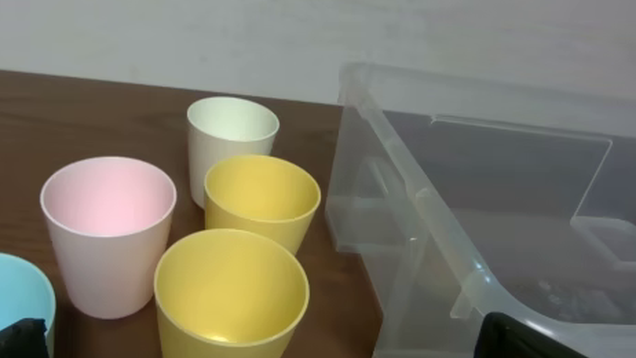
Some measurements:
sideways offset of the pink cup at pixel (108,198) from fingertips = Left 9.6 cm.
gripper nearer the container at pixel (508,193) vs the white cup at pixel (233,124) = The white cup.
the pink cup at pixel (108,198) along-axis offset from the gripper tips = 18.9 cm.
